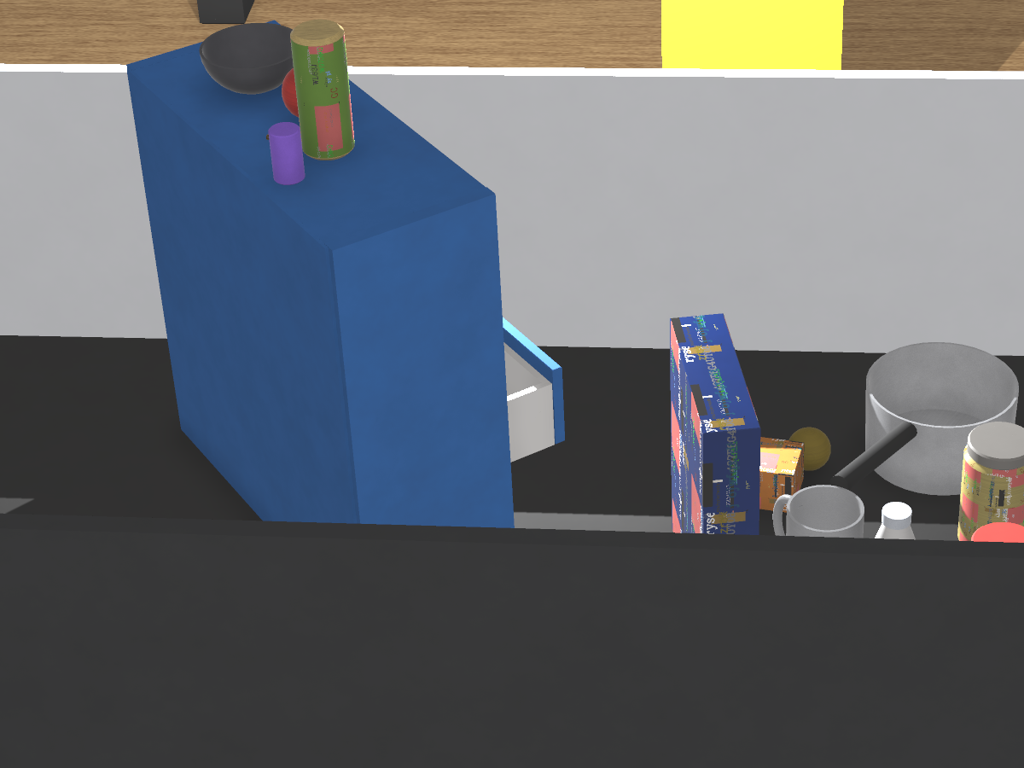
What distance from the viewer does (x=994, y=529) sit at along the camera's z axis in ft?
8.150

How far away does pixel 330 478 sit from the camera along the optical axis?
2491 millimetres

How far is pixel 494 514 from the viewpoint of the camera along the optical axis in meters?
2.568

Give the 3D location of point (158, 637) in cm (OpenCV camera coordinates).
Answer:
(-29.6, 21.2, 202.6)

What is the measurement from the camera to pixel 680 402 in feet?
8.239

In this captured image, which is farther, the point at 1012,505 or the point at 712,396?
the point at 1012,505

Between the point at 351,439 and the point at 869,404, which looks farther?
the point at 869,404

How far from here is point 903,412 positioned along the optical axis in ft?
9.325

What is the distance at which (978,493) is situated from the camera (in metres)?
2.574

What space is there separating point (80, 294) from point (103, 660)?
3.719ft

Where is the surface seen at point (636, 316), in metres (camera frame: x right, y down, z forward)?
(0.156, -0.085, 3.037)

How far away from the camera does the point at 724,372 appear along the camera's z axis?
2.445 meters

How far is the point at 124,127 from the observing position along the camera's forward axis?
295.8cm

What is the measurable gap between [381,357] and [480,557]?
48.1 cm

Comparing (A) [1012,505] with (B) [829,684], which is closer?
(B) [829,684]

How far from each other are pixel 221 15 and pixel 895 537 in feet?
9.883

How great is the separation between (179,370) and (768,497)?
2.285 feet

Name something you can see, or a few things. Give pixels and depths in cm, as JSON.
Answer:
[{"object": "pot", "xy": [933, 399], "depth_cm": 283.9}, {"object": "cylinder", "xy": [287, 153], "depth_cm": 237.1}]
